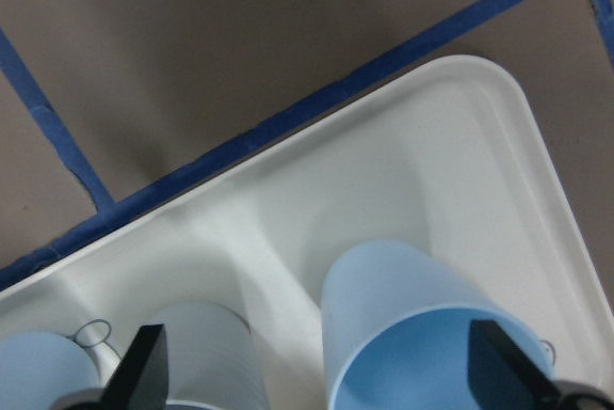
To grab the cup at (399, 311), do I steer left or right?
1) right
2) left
1)
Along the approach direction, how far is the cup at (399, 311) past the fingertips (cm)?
1.0 centimetres.
